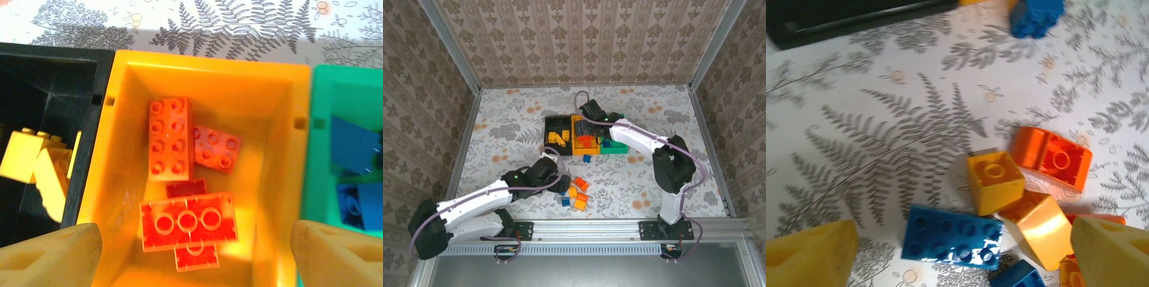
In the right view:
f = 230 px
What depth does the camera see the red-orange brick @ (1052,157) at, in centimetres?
About 17 centimetres.
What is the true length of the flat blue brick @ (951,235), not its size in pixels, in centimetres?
About 6 centimetres.
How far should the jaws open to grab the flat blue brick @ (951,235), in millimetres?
About 32 millimetres.
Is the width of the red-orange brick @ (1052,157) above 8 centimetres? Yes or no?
No.
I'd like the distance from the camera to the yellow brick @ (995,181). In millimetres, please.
About 154 millimetres.
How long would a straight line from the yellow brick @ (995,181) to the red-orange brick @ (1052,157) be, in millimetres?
About 50 millimetres.
